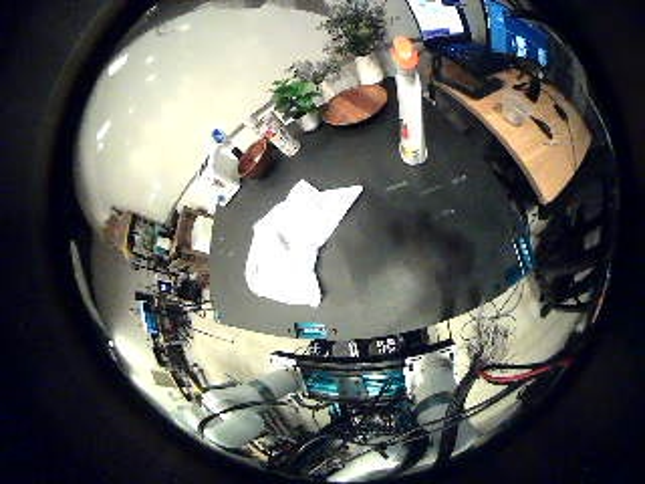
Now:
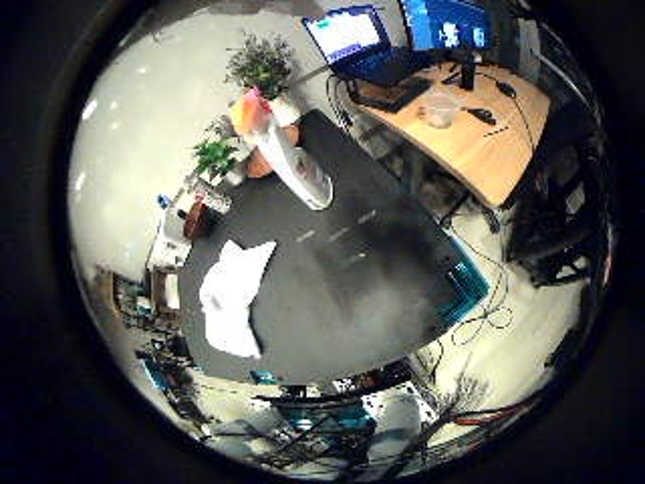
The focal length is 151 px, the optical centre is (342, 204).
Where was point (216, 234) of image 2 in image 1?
[278, 176]
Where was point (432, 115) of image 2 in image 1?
[508, 113]
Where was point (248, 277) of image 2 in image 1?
[325, 217]
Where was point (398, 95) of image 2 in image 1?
[478, 85]
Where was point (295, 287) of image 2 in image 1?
[380, 232]
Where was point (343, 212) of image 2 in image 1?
[438, 171]
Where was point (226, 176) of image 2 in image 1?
[300, 119]
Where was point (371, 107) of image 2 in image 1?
[454, 89]
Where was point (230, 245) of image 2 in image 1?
[303, 184]
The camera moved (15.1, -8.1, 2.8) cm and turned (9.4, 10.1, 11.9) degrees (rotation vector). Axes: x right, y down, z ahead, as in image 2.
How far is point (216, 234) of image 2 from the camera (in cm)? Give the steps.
In image 1: (278, 176)
Lens distortion: too large to triangulate
Depth by eye ≈ 49.1 cm
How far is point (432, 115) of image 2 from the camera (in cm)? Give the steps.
In image 1: (508, 113)
Lens distortion: too large to triangulate
Depth by eye ≈ 34.9 cm
